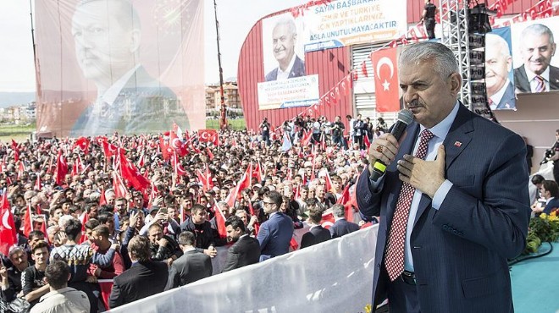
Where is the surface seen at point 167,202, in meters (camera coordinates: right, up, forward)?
(-1.88, -0.77, 9.06)

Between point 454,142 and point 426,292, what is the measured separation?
561 mm

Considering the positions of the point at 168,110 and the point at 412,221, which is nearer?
the point at 412,221

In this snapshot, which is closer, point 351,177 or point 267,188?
point 267,188

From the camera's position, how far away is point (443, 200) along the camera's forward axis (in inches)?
73.1

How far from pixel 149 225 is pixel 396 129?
550cm

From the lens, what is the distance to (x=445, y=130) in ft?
6.70

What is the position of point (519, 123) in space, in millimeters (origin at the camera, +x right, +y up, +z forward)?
(8823, 1198, 19891)

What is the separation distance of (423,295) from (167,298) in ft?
8.18

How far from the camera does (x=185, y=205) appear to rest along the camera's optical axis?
28.6 feet

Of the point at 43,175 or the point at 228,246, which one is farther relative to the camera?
the point at 43,175

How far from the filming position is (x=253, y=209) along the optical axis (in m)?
9.59

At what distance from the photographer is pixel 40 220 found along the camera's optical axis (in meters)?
8.03

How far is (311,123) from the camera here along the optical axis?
25484mm

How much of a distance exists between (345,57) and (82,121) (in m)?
18.4

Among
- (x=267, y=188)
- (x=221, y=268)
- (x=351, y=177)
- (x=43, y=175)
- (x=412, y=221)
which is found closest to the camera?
(x=412, y=221)

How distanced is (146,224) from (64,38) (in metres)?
31.9

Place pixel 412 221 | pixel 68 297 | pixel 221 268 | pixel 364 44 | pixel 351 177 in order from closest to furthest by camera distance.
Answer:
1. pixel 412 221
2. pixel 68 297
3. pixel 221 268
4. pixel 351 177
5. pixel 364 44

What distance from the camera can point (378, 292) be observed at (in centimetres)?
222

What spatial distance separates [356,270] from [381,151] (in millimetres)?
4026

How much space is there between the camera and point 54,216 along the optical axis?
27.5 ft

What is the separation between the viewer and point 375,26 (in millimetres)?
27391

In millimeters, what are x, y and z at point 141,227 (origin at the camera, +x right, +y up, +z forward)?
(-1942, -1003, 7590)
